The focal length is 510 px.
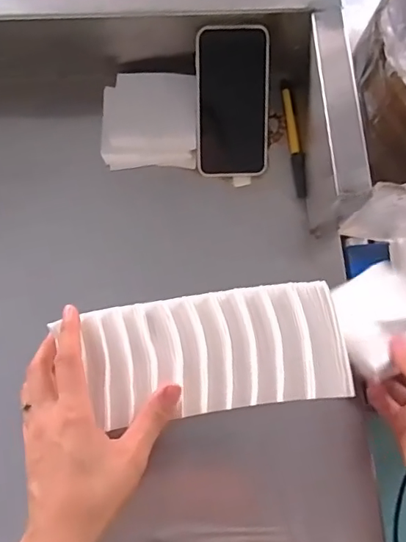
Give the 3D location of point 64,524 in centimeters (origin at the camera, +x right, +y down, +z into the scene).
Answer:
(-8.8, 16.0, 33.7)

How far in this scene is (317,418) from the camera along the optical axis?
562 mm

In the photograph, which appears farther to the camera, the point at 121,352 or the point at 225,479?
the point at 225,479

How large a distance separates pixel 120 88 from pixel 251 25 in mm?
157

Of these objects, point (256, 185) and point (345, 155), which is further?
point (256, 185)

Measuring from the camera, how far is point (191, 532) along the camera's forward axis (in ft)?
1.726

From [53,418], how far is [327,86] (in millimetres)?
374

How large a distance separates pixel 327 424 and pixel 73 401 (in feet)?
0.965

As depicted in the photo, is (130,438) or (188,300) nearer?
(130,438)

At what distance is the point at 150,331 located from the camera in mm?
428

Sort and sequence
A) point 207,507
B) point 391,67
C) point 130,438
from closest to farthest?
point 130,438, point 207,507, point 391,67

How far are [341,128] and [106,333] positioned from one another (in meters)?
0.277

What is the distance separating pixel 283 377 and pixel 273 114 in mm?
303

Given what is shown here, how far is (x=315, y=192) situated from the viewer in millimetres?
545

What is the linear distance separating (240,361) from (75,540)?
173 millimetres

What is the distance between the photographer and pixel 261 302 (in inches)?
17.26

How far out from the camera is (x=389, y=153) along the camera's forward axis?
1041 millimetres

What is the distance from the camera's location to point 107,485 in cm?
35.8

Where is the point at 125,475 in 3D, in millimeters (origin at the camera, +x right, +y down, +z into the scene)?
(-54, 141, 367)

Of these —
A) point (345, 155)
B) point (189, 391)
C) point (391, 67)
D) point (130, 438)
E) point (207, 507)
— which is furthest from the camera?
point (391, 67)

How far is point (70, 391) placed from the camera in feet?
1.252

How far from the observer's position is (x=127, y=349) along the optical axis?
0.423m

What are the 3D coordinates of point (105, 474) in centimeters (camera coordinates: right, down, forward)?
(-6.7, 13.8, 35.9)
